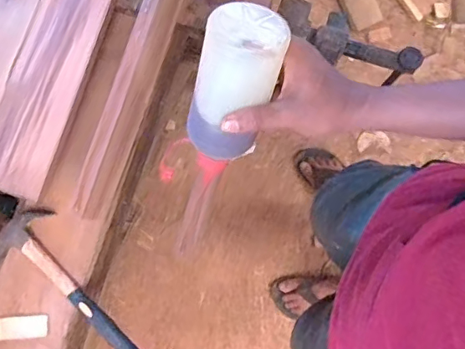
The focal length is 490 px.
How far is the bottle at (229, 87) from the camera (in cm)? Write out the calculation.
Endpoints: (264, 6), (209, 175)
Actual span ≈ 16.6 cm
Span in the image = √((264 − 209)² + (175 − 6)²) = 178 px
Depth = focal length × actual span / span in the image = 490 × 16.6 / 178 = 45.7 cm
